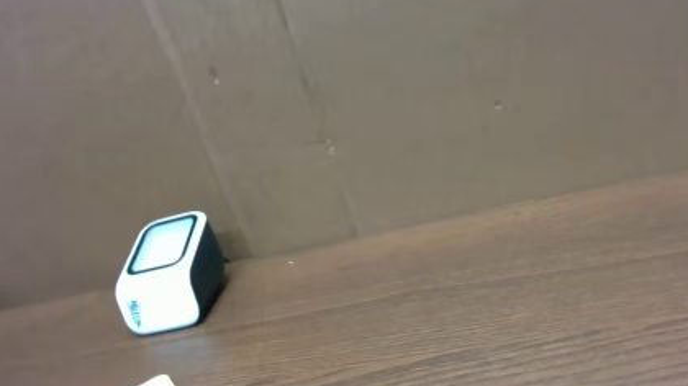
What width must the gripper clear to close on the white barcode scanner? 11.8 cm
